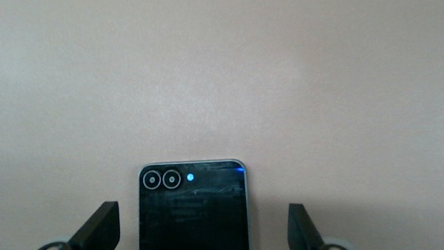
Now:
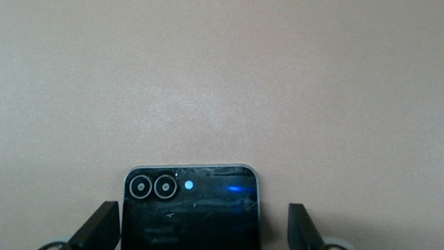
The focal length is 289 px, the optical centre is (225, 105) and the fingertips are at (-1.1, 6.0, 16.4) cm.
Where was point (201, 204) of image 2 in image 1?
[200, 192]
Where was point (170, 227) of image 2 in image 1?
[176, 211]
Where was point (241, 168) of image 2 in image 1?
[232, 162]
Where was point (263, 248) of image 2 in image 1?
[249, 224]
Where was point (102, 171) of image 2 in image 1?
[119, 167]
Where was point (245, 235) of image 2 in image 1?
[236, 216]
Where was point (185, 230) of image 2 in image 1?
[188, 213]
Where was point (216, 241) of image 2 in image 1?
[213, 220]
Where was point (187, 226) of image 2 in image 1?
[190, 210]
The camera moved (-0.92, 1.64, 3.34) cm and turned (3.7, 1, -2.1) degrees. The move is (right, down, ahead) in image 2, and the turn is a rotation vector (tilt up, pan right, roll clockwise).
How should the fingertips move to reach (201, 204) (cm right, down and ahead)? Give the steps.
Match in image 1: (200, 192)
Lens distortion: small
Without the rotation = (200, 192) rotated by (-3.7, -1, 2.1) degrees = (191, 212)
Shift in x = 191 - 201 = -10 px
Pixels from centre = 191 - 225 = -34 px
Depth = (focal length × move right - pixels from centre × move ahead) / shift = (289 × (-0.92) - (-34) × 3.34) / (-10) = (-265.88 - (-113.56)) / (-10) = -152.32 / (-10) = 15.2 cm
Right of the camera = (x - centre x) × depth / focal length = (201 - 225) × 15.2 / 289 = -1.3 cm
Down from the camera = (y - centre y) × depth / focal length = (204 - 105) × 15.2 / 289 = 5.2 cm
From the fingertips = (right, down, depth) - fingertips = (-1.3, 5.2, 15.2) - (-1.1, 6.0, 16.4) = (-0.2, -0.8, -1.2) cm
Is that point where the fingertips would close? yes
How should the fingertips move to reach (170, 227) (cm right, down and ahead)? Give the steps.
Match in image 1: (176, 211)
Lens distortion: small
Without the rotation = (176, 211) rotated by (-3.7, -1, 2.1) degrees = (165, 231)
Shift in x = 165 - 170 = -5 px, too small to triangulate
Depth by eye ≈ 15.0 cm
Right of the camera = (x - centre x) × depth / focal length = (170 - 225) × 15.0 / 289 = -2.9 cm
Down from the camera = (y - centre y) × depth / focal length = (227 - 105) × 15.0 / 289 = 6.3 cm
From the fingertips = (right, down, depth) - fingertips = (-2.9, 6.3, 15.0) - (-1.1, 6.0, 16.4) = (-1.8, 0.3, -1.4) cm
Is that point where the fingertips would close? yes
